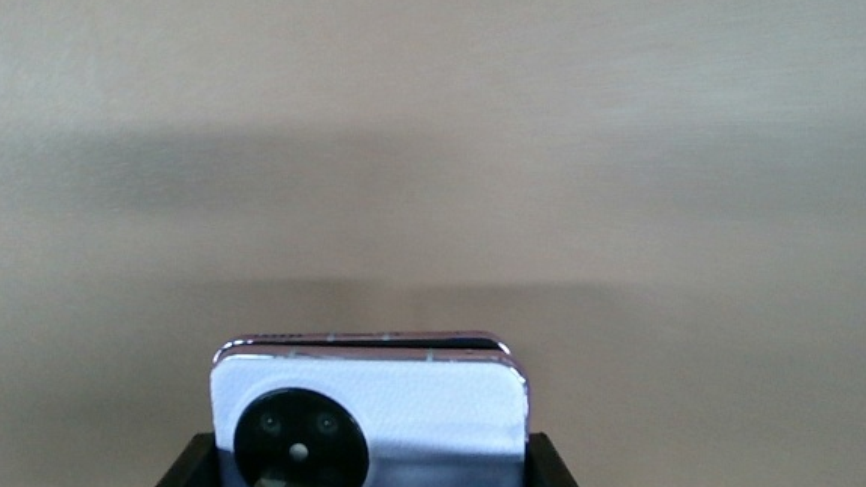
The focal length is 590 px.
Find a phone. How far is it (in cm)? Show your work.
Pixel: (372, 453)
Opposite edges: (220, 463), (523, 463)
Size in the image = 523 - 220 = 303 px
Physical size ~ 6.8 cm
Distance from the camera = focal length * physical size / size in the image = 590 * 6.8 / 303 = 13.2 cm
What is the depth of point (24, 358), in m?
0.232
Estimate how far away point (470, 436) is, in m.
0.127
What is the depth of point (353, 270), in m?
0.214
